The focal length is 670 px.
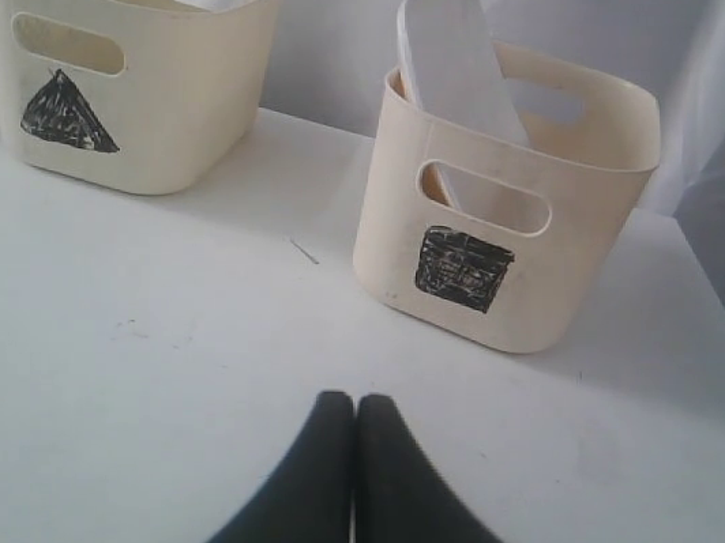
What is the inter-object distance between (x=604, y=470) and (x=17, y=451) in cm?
30.0

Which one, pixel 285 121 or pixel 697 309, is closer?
pixel 697 309

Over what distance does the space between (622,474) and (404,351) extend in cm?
14.1

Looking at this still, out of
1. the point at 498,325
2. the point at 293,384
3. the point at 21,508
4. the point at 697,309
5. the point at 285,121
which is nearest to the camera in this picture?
the point at 21,508

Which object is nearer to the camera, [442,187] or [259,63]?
[442,187]

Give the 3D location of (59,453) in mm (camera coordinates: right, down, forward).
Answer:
(-138, 83, 309)

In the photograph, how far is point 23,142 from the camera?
1.665 ft

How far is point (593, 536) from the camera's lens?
1.096 ft

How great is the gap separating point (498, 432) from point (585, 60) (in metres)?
0.498

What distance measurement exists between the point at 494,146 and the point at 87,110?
0.289 meters

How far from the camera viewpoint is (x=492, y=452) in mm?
370

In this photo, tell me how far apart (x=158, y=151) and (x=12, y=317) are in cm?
17.5

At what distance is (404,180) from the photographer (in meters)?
0.422

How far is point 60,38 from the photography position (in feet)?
1.530

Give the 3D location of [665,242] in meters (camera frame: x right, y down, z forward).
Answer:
(0.302, -0.029, 0.676)

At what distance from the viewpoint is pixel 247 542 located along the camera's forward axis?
0.071 m

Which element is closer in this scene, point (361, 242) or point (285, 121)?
point (361, 242)

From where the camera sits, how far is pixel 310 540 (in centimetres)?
7.2

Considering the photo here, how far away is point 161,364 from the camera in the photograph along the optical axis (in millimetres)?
371

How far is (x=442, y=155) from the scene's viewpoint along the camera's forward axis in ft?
1.316

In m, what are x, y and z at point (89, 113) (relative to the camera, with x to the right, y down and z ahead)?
(-0.195, -0.113, 0.479)

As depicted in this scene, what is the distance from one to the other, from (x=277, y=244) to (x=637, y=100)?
1.018ft

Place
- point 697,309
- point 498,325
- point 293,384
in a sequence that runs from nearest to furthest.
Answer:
point 293,384, point 498,325, point 697,309
